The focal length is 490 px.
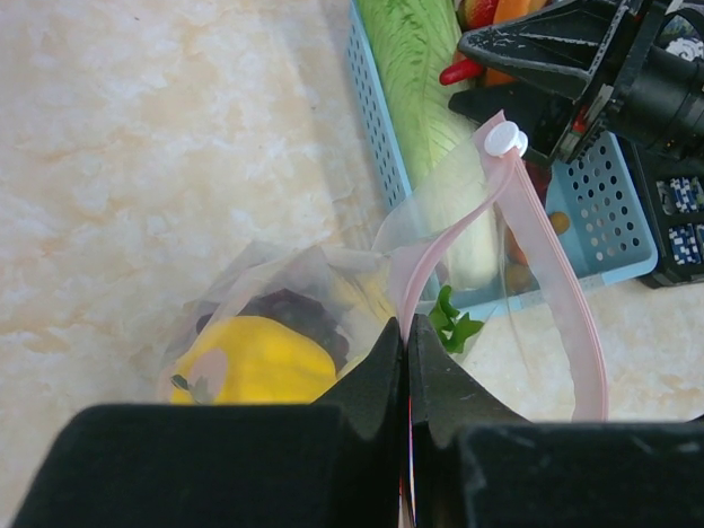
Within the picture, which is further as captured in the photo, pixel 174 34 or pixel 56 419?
pixel 174 34

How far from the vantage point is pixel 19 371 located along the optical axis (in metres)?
0.367

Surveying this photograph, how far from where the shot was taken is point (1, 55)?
420mm

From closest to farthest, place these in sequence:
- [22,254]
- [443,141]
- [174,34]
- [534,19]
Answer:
[534,19]
[443,141]
[22,254]
[174,34]

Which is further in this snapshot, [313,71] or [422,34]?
[313,71]

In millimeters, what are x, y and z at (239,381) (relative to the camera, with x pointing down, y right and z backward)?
(63, -59, -271)

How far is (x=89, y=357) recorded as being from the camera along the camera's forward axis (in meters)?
0.377

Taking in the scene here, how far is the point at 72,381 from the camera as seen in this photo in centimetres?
37.1

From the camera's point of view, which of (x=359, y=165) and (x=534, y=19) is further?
(x=359, y=165)

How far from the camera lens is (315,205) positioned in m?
0.435

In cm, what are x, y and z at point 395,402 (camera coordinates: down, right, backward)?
(2.3, 0.8, -8.3)

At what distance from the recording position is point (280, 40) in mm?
469

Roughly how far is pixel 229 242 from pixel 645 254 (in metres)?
0.352

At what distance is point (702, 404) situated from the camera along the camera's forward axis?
0.455 m

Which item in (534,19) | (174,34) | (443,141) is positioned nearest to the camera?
(534,19)

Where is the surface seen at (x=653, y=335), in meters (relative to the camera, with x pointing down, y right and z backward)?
(0.074, 0.309, -0.464)

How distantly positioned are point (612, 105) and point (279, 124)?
11.21 inches

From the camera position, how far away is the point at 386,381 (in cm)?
9.3

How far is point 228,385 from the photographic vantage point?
0.271 metres

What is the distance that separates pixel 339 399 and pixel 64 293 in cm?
36.6

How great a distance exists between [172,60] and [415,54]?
0.222 metres

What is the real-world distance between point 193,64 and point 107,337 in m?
0.243

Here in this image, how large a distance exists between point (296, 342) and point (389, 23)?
245 millimetres
